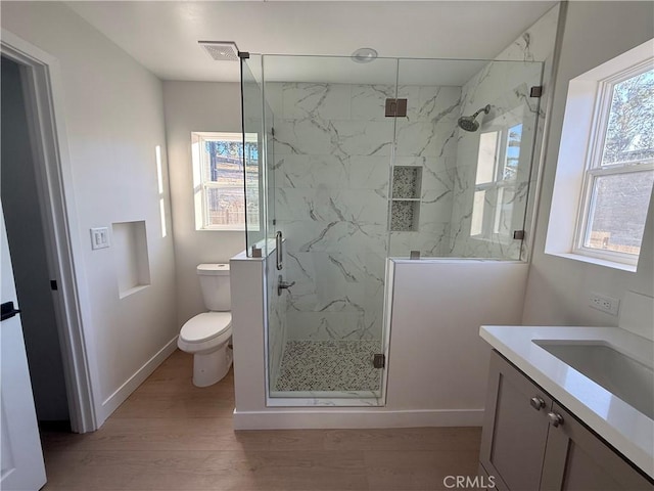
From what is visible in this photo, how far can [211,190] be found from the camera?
266 centimetres

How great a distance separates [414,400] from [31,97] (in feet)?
9.36

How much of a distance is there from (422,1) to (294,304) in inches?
94.0

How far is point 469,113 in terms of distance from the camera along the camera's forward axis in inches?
86.9

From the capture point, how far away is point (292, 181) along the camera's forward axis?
2457 mm

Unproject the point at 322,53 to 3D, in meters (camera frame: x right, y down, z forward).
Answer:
(-0.03, -1.43, 1.98)

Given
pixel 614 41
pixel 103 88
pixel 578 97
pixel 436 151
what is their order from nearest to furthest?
pixel 614 41 < pixel 578 97 < pixel 103 88 < pixel 436 151

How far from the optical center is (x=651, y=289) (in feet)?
3.51

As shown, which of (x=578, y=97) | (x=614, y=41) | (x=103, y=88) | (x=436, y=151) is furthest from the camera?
(x=436, y=151)

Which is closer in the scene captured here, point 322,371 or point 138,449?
point 138,449

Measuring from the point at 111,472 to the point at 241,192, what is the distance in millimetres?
2185

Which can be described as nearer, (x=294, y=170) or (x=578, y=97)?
(x=578, y=97)

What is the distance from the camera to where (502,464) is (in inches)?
43.3

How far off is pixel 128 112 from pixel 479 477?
3.22m

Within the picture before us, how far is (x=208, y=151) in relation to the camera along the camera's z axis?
2.62 m

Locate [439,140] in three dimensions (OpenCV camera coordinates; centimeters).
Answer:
(96, -89, 224)

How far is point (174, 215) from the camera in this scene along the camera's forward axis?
2574 mm

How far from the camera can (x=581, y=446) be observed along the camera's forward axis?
2.48 ft

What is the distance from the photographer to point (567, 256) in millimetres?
1487

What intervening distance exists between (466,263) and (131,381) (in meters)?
2.61

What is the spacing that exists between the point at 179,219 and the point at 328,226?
1.46 meters

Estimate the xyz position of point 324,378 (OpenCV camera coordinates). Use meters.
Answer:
(-0.02, 1.08, 2.15)

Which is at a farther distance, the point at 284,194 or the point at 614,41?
the point at 284,194
